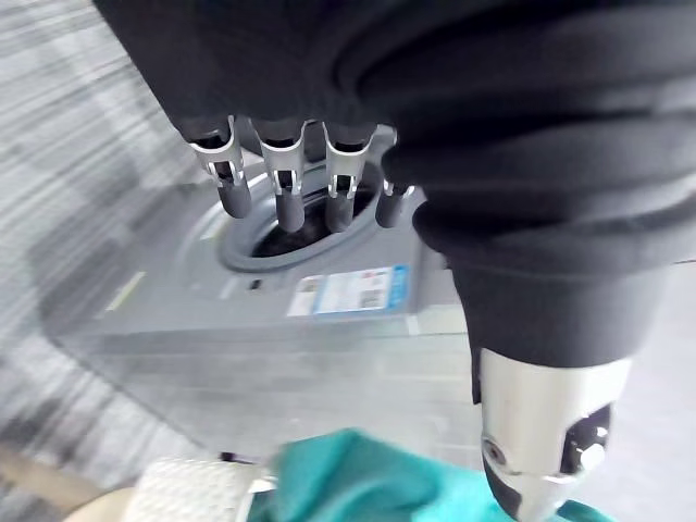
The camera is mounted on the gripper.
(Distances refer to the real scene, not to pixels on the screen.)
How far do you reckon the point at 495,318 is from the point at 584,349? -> 2 centimeters
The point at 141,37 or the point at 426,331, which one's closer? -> The point at 141,37
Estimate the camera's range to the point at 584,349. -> 7 centimeters
